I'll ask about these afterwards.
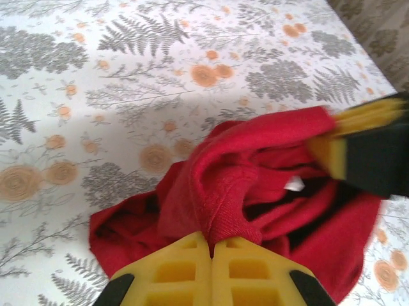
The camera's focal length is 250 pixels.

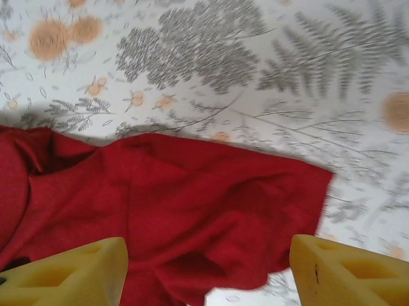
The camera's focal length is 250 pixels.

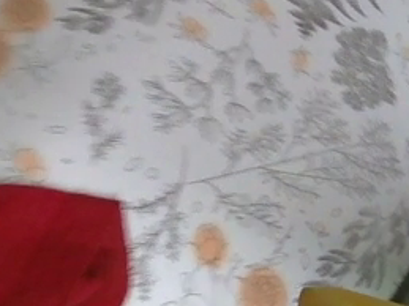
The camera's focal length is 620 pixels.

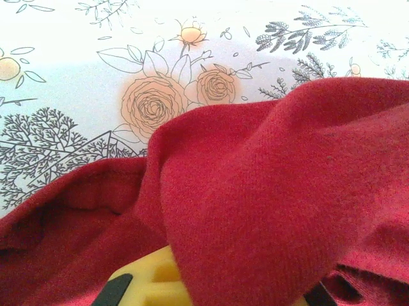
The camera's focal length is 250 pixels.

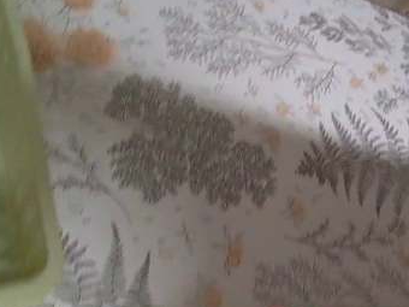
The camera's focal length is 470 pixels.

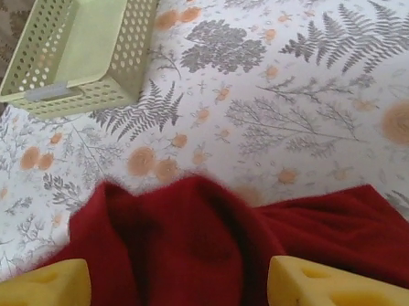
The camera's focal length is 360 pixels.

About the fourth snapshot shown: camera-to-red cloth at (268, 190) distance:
0.076 meters.
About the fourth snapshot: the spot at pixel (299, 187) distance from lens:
0.076 meters.
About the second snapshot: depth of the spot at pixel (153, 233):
0.207 meters.
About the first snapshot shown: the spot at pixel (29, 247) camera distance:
0.236 meters.
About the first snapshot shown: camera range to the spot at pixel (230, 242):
0.082 meters.
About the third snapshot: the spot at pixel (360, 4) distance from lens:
0.458 meters.
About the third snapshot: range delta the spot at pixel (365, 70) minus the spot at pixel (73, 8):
0.092 meters.
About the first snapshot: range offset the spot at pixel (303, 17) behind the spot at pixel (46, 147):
0.322 meters.
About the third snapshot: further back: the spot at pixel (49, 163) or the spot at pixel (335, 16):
The spot at pixel (335, 16).
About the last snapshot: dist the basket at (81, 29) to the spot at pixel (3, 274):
0.427 meters.
